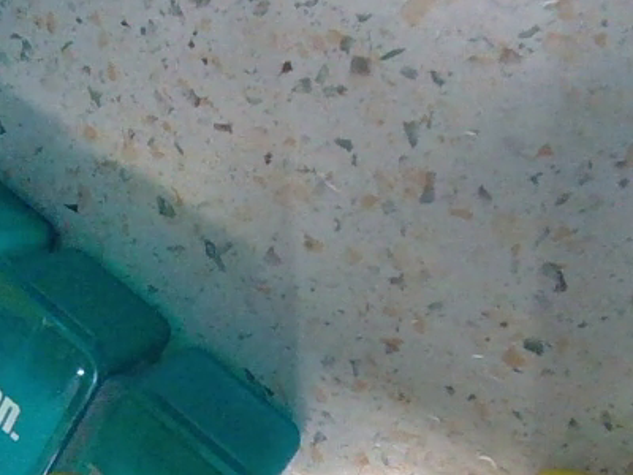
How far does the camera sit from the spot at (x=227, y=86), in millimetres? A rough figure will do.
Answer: 101
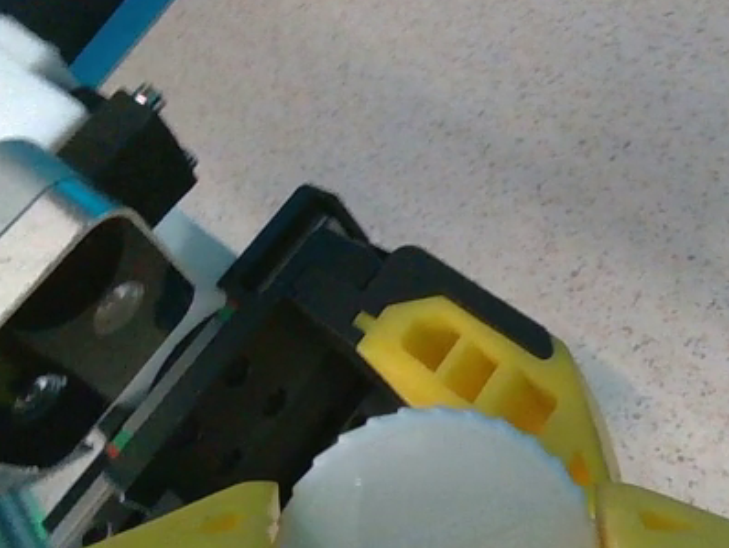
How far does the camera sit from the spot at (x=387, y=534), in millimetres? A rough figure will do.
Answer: 84
